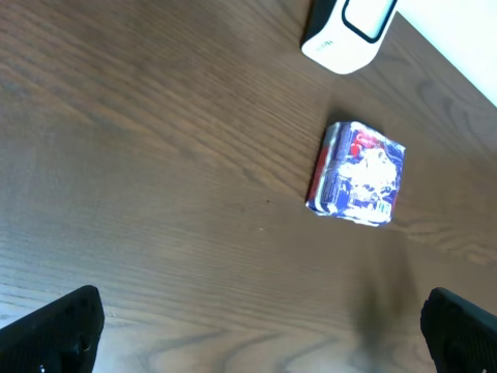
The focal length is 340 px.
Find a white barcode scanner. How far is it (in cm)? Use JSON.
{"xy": [348, 22], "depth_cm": 39.9}
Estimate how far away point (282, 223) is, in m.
0.440
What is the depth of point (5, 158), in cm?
28.1
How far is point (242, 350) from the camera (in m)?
0.417
